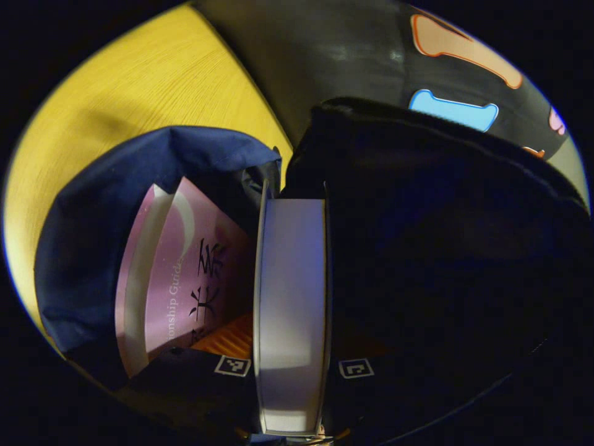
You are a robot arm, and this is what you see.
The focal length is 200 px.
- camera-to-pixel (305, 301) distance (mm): 83
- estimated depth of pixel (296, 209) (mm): 99
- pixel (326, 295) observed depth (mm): 83
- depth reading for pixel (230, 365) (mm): 61
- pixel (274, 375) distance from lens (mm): 69
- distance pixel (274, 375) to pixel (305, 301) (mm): 49
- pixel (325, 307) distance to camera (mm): 81
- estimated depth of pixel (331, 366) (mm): 64
